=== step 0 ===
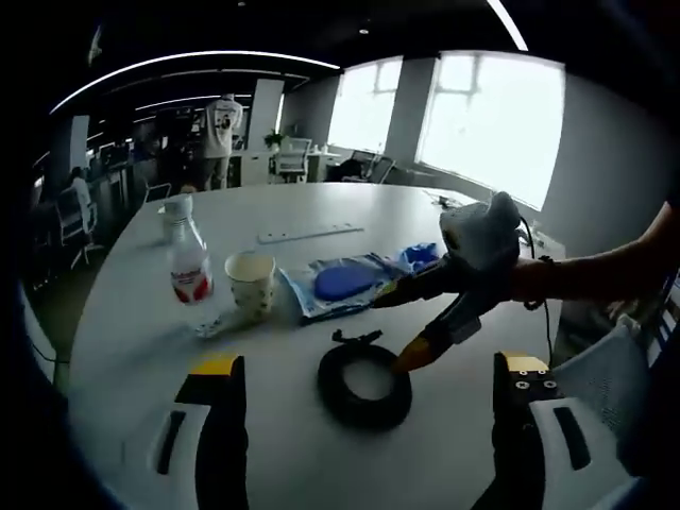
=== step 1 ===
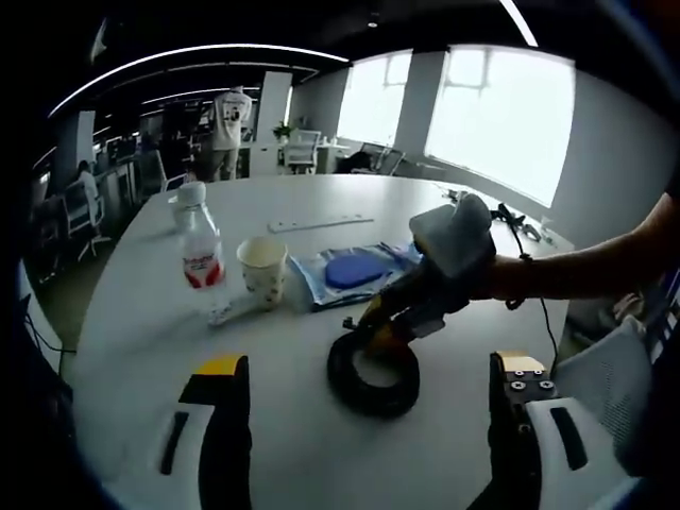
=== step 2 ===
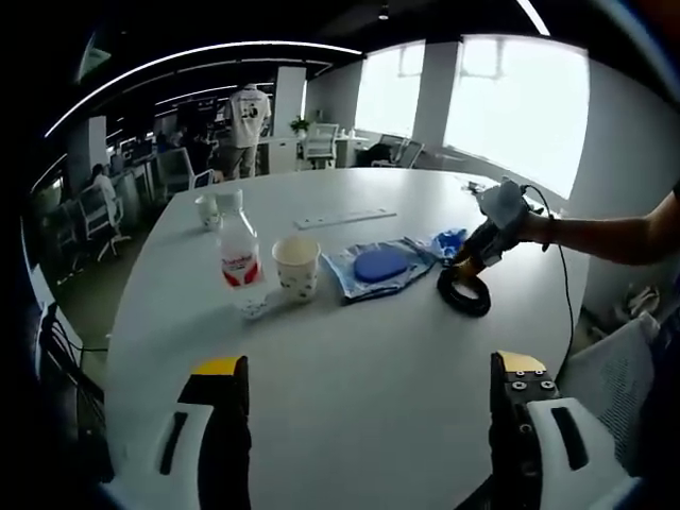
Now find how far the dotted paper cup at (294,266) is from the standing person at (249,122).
~2560 mm
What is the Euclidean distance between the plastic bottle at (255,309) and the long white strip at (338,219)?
About 355 mm.
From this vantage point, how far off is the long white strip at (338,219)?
Somewhere near 580 mm.
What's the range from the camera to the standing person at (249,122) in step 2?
It's about 1917 mm away.
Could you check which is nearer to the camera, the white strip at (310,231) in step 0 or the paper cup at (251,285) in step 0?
The paper cup is closer.
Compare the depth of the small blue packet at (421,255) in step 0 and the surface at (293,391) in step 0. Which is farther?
The small blue packet at (421,255) in step 0 is deeper.
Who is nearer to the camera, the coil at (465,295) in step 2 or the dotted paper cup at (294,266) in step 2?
That's the dotted paper cup.
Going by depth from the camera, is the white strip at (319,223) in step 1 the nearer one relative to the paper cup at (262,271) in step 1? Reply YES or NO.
NO.
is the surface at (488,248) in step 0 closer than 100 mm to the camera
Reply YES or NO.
NO.
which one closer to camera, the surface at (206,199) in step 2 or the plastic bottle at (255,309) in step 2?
The plastic bottle at (255,309) in step 2 sits closer.
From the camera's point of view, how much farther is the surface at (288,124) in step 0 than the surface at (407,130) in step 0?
2478 mm farther.
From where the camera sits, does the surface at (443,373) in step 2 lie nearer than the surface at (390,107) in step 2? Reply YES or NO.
YES.
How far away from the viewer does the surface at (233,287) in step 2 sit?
Roughly 249 mm.
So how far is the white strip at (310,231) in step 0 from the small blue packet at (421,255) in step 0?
Approximately 281 mm.
